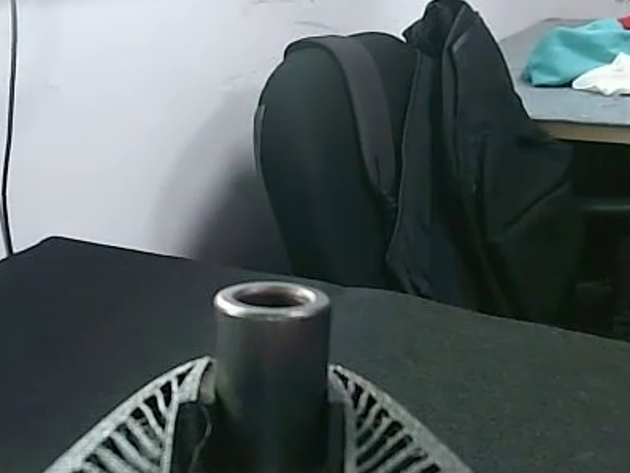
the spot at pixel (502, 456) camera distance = 16.9 inches
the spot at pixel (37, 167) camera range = 29.8 inches
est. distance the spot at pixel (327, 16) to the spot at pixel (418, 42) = 10.1 inches
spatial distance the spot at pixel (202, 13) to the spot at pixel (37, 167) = 12.9 inches
